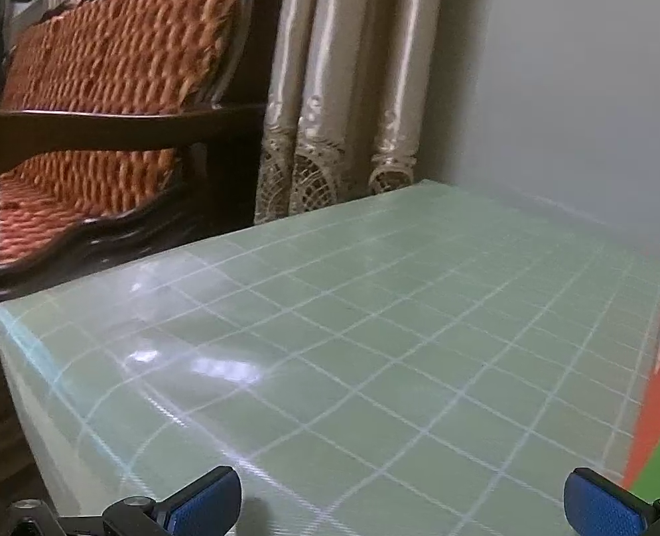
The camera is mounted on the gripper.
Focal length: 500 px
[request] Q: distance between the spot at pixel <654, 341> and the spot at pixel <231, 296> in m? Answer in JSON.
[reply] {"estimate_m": 0.281}
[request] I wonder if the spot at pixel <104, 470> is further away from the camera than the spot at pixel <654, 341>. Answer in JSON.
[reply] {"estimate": false}
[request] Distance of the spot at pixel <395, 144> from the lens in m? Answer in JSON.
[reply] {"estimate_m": 0.637}
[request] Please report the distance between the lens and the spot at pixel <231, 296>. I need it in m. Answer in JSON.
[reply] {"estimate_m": 0.284}
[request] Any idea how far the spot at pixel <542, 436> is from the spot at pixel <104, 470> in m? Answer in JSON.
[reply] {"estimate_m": 0.183}
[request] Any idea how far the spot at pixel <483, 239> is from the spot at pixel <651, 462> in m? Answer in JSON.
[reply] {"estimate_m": 0.304}
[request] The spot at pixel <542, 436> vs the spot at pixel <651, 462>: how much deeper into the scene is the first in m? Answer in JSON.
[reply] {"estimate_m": 0.051}
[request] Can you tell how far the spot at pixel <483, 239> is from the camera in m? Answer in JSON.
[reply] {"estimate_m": 0.428}
